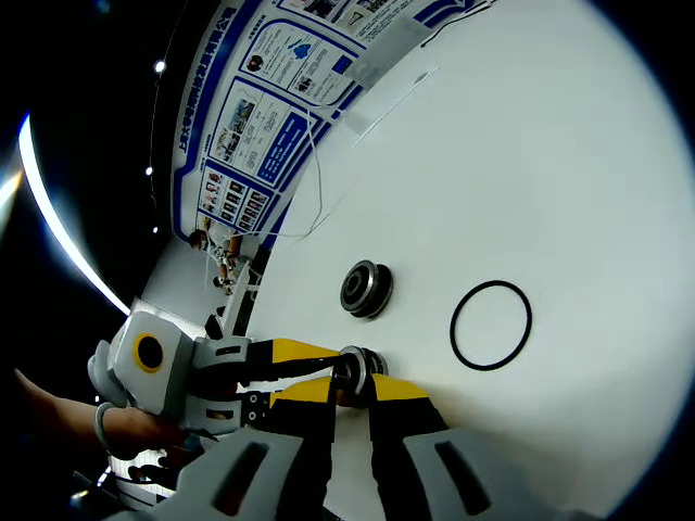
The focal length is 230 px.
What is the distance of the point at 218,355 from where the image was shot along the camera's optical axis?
150 mm

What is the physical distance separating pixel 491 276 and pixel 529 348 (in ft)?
0.143

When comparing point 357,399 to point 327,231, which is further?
point 327,231

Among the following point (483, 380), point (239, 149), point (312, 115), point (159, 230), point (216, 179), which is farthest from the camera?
point (159, 230)

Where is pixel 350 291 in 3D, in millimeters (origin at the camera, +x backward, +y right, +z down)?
(-172, -1, 18)

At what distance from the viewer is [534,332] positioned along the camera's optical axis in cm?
7.1

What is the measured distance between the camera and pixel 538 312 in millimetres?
73

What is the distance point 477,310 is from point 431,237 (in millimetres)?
67

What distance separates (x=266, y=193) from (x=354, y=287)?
2966 millimetres

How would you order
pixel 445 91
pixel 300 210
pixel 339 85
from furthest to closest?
pixel 339 85 → pixel 300 210 → pixel 445 91

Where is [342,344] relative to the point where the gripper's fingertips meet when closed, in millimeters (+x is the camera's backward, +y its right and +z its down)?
(-61, -12, 3)

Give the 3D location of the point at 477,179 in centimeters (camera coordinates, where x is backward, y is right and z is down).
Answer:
(-13.2, 8.6, -6.1)

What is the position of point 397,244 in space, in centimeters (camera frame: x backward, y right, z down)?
(-18.2, 3.7, -1.9)

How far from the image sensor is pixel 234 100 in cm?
162.5

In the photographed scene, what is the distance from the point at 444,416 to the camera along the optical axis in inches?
3.45

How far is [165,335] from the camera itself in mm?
126

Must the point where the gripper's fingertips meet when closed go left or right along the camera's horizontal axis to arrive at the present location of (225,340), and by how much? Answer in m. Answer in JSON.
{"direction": "left", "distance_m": 0.107}

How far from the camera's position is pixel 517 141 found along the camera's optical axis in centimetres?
10.8

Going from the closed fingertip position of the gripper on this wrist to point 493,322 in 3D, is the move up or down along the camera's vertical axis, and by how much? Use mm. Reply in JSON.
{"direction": "up", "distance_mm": 36}

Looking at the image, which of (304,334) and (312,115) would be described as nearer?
(304,334)

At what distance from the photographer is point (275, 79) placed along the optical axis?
1.484m

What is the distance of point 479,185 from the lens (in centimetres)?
12.9

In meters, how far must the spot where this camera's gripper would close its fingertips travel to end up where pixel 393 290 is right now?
0.065

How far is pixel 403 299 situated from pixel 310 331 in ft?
0.456

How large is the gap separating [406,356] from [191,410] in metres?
0.160

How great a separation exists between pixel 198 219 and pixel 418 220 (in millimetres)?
4118

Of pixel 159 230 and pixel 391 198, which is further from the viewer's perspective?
pixel 159 230
